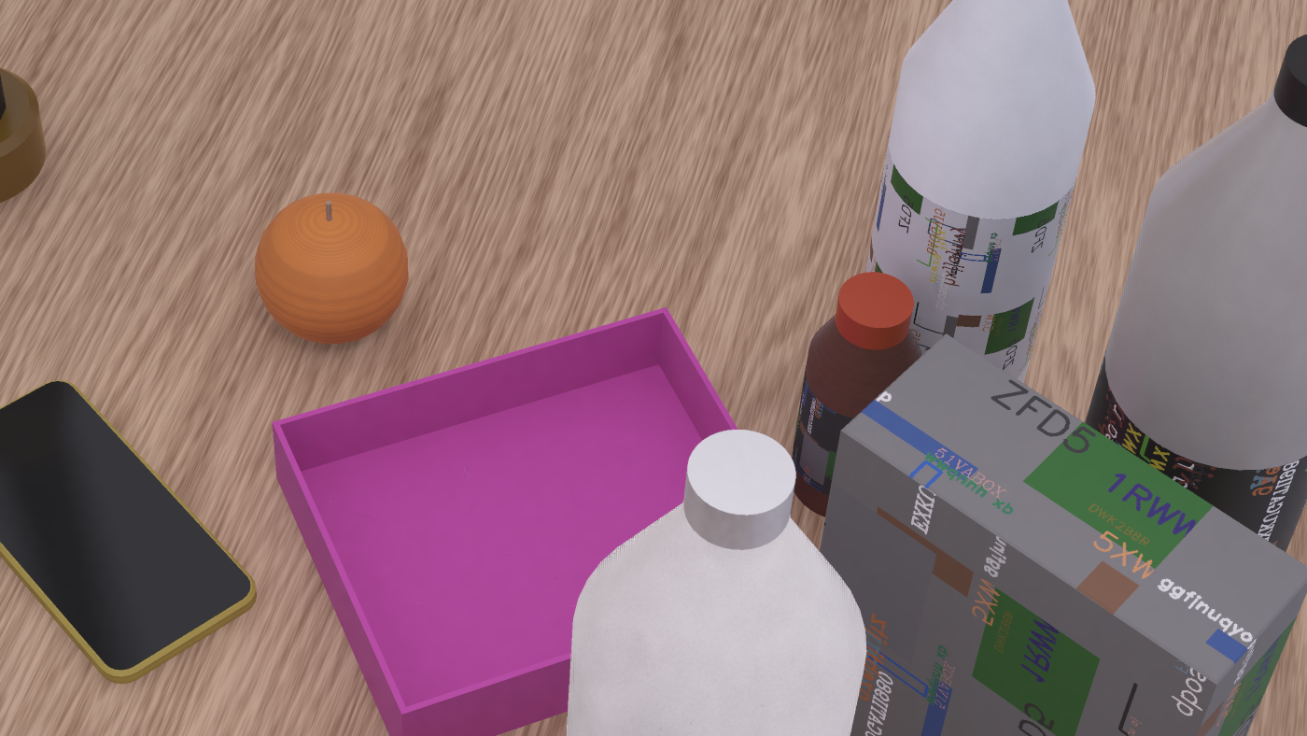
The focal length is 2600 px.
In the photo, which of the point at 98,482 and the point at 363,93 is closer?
the point at 98,482

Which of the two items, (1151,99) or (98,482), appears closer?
(98,482)

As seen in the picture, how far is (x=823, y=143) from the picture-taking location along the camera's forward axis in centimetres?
125.1

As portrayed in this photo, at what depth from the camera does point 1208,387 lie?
90.4 cm

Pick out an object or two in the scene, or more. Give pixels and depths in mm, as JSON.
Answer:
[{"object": "tray", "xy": [491, 513], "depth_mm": 1090}]

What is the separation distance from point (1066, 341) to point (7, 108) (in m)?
0.493

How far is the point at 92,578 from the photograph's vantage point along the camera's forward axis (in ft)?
3.446

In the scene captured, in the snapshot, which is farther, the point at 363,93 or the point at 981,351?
the point at 363,93

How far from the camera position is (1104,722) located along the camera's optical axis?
858mm

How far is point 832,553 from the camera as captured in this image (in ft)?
2.988

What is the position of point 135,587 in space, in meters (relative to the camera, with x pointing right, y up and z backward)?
(-0.209, -0.089, -1.049)

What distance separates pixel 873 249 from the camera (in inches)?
42.37

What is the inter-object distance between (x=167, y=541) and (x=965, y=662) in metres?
0.352

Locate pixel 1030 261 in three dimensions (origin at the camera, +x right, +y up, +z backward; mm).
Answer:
(151, 42, -1041)

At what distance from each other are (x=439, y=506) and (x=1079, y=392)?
0.291 meters

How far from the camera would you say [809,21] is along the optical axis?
1.308 meters

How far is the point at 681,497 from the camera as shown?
1101 mm
